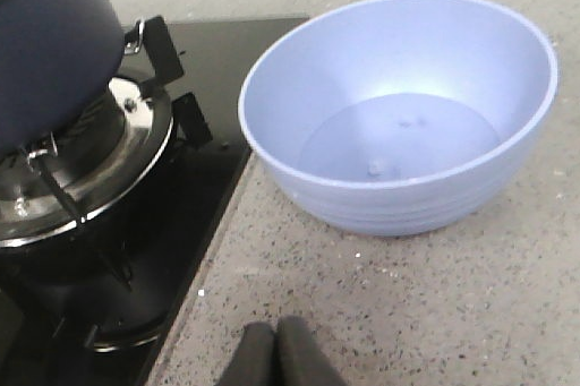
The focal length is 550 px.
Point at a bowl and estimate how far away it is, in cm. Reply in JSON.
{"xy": [394, 111], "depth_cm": 33.1}
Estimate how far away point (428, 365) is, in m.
0.242
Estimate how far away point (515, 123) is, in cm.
28.8
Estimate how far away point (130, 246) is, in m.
0.327
